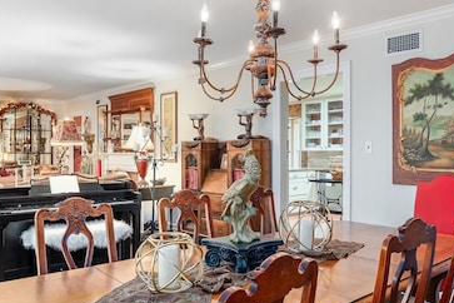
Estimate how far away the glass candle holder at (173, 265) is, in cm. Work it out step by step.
Edges: (134, 260), (204, 260)
Physical size ~ 24.3 cm
Size in the image = 204 - 134 = 70 px
Focal length ~ 420 px
Distance from the camera = focal length * physical size / size in the image = 420 * 24.3 / 70 = 145.8 cm
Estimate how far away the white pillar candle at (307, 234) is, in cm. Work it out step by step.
Edges: (306, 216), (306, 249)
Physical size ~ 16.8 cm
Size in the image = 249 - 216 = 33 px
Distance from the camera = focal length * physical size / size in the image = 420 * 16.8 / 33 = 213.8 cm
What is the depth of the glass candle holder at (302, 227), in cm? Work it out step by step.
Edges: (307, 200), (307, 254)
Physical size ~ 27.4 cm
Size in the image = 254 - 200 = 54 px
Distance from the camera = focal length * physical size / size in the image = 420 * 27.4 / 54 = 213.1 cm
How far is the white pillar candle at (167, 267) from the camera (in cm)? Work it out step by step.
Edges: (168, 244), (168, 286)
Physical size ~ 14.4 cm
Size in the image = 286 - 244 = 42 px
Distance from the camera = focal length * physical size / size in the image = 420 * 14.4 / 42 = 144.0 cm
